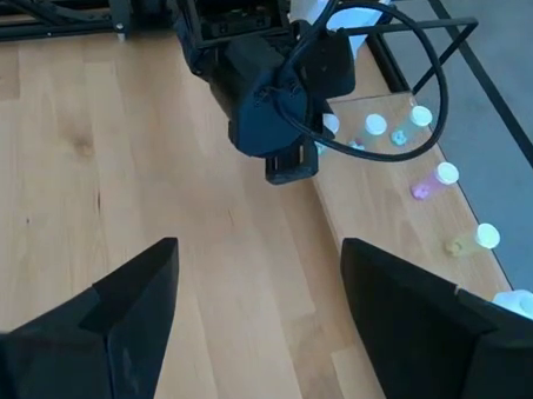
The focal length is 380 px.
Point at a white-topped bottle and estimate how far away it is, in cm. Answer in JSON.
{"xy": [418, 121], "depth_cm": 47.7}
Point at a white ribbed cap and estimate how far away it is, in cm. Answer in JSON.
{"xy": [377, 126], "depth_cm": 46.4}
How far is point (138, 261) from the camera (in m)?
0.087
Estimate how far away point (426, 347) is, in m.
0.068
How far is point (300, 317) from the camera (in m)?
0.465
